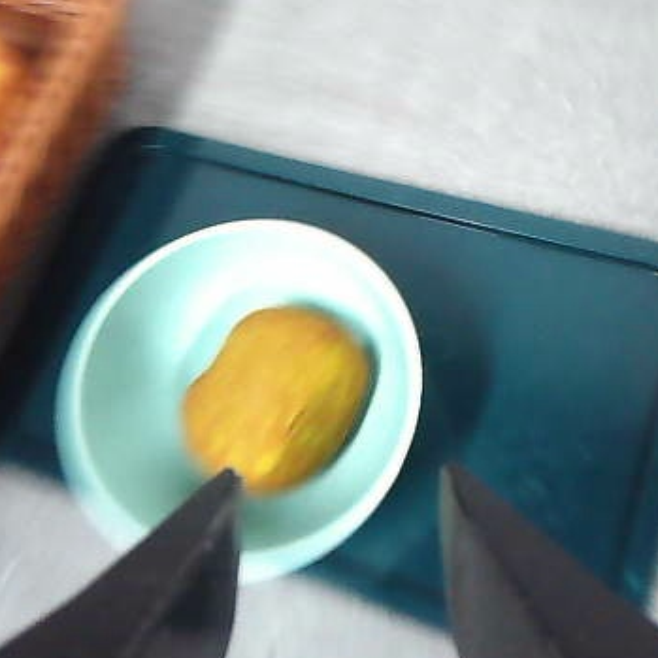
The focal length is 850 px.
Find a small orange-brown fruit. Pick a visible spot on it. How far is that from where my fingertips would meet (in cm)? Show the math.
Where the fingertips would meet: pixel (344, 495), depth ≈ 12.3 cm
Small orange-brown fruit: pixel (278, 396), depth ≈ 28.3 cm
Ahead = object depth − fingertip depth = 28.3 − 12.3 = 16.0 cm
Right of the fingertips ≈ -2.1 cm
Down from the fingertips ≈ 0.5 cm
Distance = √(ahead² + right² + down²) = √(16.0² + (-2.1)² + 0.5²) = 16.1 cm
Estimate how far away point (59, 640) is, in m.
0.078
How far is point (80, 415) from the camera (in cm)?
28.3
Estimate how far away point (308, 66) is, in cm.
38.7
